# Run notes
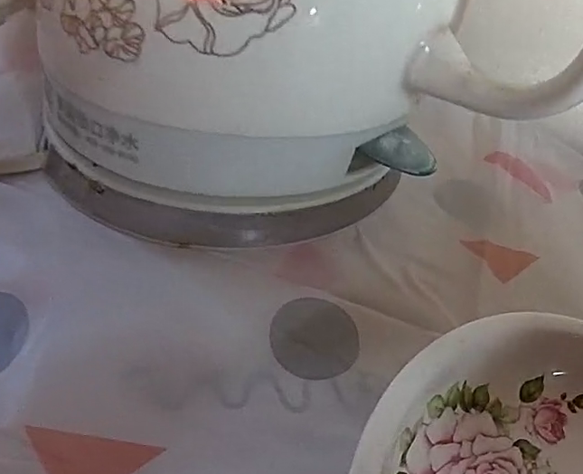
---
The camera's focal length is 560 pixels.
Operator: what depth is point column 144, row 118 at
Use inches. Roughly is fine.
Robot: 6
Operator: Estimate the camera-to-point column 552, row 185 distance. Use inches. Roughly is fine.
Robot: 10
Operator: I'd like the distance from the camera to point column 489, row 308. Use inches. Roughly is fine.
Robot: 7
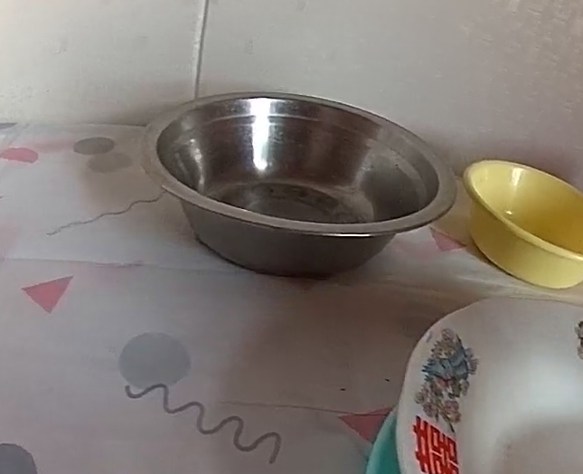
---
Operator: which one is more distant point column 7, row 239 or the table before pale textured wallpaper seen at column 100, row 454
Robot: point column 7, row 239
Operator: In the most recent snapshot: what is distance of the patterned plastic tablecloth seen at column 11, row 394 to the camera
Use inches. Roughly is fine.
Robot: 8
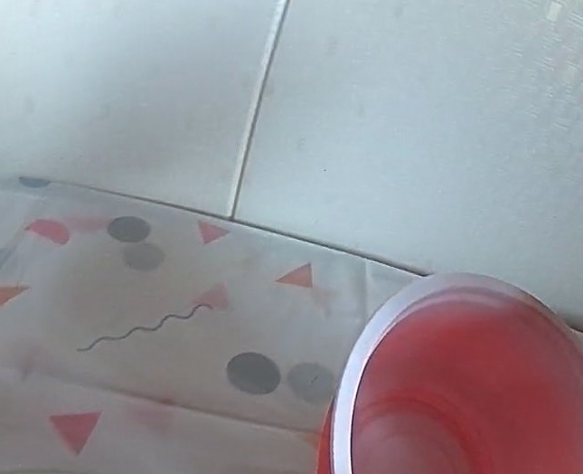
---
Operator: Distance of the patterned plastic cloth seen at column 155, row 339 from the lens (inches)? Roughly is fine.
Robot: 12
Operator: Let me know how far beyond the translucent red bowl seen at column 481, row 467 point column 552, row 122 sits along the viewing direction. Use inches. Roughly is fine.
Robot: 8
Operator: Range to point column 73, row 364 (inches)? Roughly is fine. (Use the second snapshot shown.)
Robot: 9
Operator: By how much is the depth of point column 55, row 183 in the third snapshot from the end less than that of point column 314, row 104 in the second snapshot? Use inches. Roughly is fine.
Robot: 7
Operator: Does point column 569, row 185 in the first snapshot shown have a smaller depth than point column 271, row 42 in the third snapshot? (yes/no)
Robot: yes
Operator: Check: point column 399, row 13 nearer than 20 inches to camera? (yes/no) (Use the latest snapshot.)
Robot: yes
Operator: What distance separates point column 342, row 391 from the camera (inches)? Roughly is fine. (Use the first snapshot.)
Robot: 6
